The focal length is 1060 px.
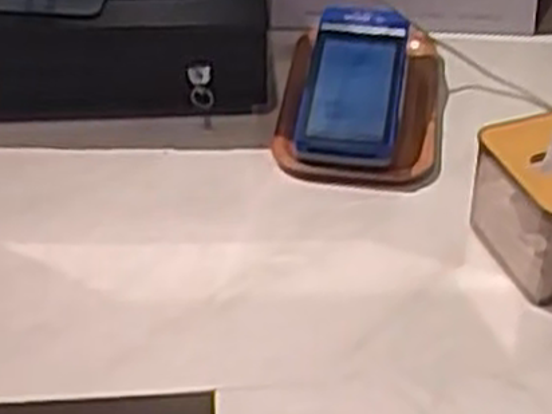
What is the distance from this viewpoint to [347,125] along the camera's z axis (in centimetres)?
86.6

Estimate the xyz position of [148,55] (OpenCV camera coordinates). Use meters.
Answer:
(-0.107, -0.127, 0.897)

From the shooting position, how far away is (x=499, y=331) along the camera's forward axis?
729mm

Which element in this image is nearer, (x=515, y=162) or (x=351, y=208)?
(x=515, y=162)

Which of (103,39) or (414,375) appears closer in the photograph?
(414,375)

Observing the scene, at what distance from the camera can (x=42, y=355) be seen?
712mm

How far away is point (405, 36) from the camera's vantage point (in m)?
0.944

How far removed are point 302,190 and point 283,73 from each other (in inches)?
7.51

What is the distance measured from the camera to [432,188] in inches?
34.09

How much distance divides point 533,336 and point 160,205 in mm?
306

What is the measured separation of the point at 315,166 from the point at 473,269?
167 millimetres

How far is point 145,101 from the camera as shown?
91.7 centimetres

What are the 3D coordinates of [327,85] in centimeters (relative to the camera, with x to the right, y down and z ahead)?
(4.4, -10.3, 90.1)

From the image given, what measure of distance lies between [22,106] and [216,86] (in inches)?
6.59

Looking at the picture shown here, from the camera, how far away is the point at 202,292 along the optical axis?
761 mm

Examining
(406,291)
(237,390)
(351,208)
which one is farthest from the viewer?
(351,208)

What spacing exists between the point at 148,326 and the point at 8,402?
0.110m

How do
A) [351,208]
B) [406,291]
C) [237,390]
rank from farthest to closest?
[351,208]
[406,291]
[237,390]

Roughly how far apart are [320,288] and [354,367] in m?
0.086

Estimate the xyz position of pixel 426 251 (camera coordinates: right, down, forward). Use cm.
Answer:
(11.3, 3.3, 79.2)

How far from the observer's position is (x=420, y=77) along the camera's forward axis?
0.948 metres

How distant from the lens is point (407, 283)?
2.519ft

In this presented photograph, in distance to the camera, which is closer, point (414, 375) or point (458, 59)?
point (414, 375)
